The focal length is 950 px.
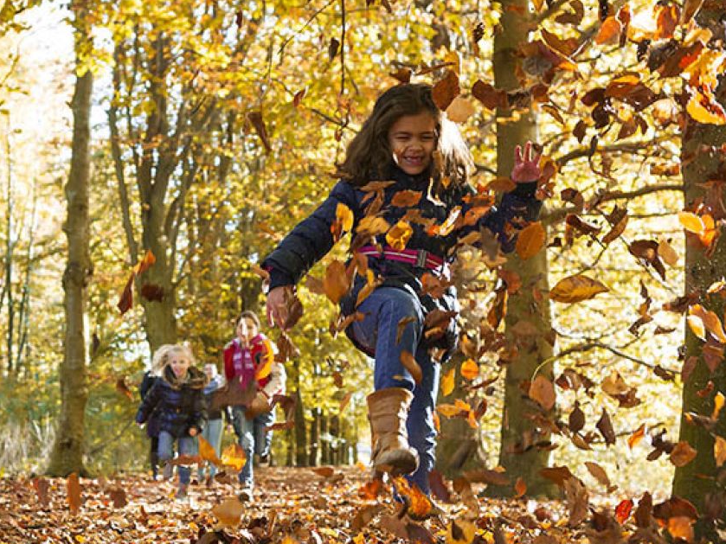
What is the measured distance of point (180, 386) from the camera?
969cm

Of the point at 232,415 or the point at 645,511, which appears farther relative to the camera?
the point at 232,415

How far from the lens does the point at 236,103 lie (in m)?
14.0

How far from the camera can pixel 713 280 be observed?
3.51m

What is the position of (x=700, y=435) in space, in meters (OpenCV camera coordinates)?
(1.24, 0.60, 3.59)

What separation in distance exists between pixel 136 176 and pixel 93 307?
7.59 meters

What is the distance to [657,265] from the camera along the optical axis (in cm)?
242

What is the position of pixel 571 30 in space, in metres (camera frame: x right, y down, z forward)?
(2.07, -2.41, 9.67)

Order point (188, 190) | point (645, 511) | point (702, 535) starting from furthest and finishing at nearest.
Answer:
point (188, 190)
point (702, 535)
point (645, 511)

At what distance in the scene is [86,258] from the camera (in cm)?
1146

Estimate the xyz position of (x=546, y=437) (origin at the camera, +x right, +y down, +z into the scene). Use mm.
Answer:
(538, 488, 2833)

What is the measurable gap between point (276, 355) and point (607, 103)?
1109mm

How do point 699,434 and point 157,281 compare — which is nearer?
point 699,434

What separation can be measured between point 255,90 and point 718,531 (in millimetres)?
10603

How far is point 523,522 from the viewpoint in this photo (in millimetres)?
3553

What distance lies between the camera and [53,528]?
5354 millimetres

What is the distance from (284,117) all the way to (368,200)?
681 centimetres

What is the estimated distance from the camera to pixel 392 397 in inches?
120

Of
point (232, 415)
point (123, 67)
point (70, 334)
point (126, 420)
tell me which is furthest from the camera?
point (126, 420)

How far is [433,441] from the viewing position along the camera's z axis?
3.97 meters

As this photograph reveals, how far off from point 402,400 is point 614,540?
85cm

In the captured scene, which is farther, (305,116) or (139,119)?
(139,119)

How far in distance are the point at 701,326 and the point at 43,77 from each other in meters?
24.4
